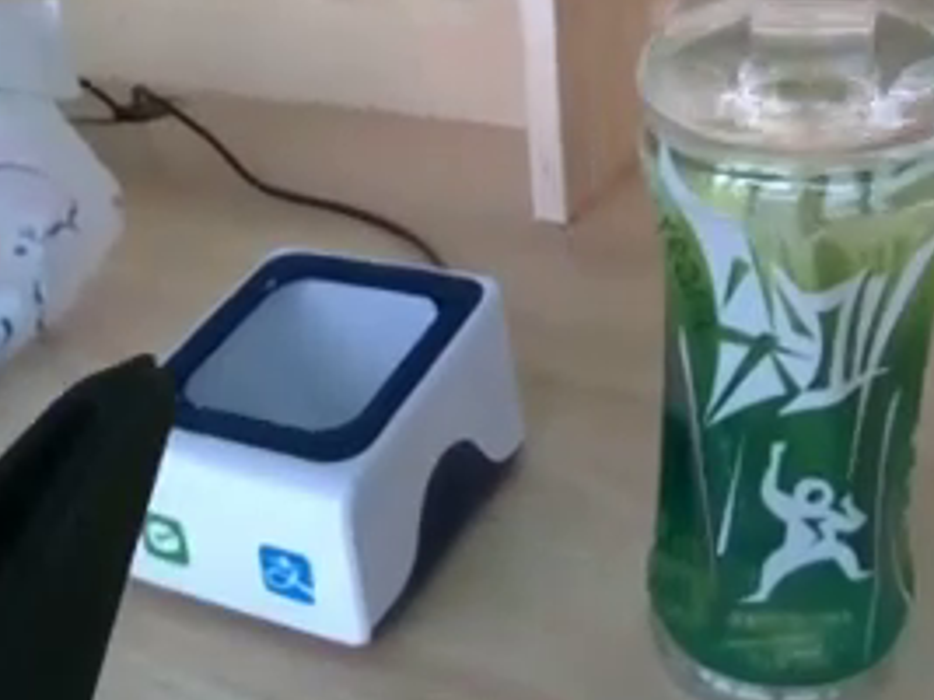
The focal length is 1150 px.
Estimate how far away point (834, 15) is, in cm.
21.2
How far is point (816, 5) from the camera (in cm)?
21.2
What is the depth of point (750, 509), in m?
0.261
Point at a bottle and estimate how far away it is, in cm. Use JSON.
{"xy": [813, 54], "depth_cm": 21.2}
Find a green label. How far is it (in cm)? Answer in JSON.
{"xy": [799, 250], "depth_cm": 22.1}
